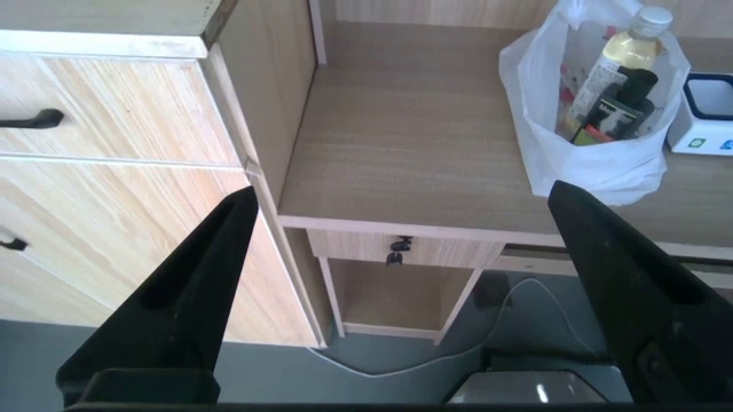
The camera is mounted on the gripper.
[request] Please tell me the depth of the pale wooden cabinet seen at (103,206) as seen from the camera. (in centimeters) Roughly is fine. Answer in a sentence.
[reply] Seen from the camera, the pale wooden cabinet seen at (103,206) lies at a depth of 47 cm.
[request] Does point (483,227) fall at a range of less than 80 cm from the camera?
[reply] Yes
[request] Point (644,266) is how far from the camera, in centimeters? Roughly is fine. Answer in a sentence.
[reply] From the lens, point (644,266) is about 9 cm away.
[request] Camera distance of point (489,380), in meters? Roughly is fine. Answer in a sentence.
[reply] Point (489,380) lies at roughly 0.97 m from the camera.
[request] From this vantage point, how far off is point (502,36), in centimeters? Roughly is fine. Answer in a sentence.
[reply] The camera sees point (502,36) at a depth of 71 cm.
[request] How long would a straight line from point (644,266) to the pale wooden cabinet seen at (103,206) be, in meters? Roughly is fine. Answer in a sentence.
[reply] Point (644,266) and the pale wooden cabinet seen at (103,206) are 0.55 m apart.
